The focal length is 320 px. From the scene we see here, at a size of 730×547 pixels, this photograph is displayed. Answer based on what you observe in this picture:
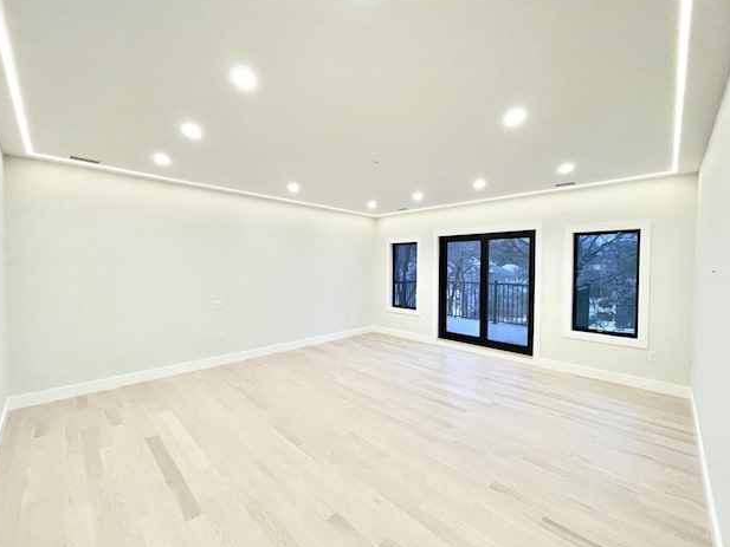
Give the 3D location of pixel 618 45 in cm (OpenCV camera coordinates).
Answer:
(126, -114, 161)

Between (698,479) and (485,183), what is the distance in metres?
3.41

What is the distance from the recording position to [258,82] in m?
1.97

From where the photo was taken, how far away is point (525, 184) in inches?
170

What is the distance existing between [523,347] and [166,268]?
5.48m

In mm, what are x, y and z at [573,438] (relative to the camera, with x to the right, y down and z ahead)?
(1812, 1445, 2784)

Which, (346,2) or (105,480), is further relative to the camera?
(105,480)

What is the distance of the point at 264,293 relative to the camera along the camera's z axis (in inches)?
209

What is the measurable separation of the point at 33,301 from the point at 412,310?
565 cm

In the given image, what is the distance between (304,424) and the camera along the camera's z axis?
9.81 feet

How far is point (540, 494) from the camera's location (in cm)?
210

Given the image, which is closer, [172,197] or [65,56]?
[65,56]

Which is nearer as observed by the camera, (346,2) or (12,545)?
(346,2)

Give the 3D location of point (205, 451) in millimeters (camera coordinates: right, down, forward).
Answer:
(-1284, 1436, 2537)

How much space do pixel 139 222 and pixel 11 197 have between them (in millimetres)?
1109

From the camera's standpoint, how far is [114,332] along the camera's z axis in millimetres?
3852

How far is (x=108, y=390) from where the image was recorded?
12.4 ft

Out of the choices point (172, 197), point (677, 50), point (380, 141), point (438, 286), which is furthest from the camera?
point (438, 286)

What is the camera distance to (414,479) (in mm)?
2227

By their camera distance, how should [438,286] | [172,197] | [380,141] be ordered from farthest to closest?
1. [438,286]
2. [172,197]
3. [380,141]

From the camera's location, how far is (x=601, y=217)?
14.3 ft

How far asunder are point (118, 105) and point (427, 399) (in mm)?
3808

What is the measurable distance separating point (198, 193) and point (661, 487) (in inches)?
223
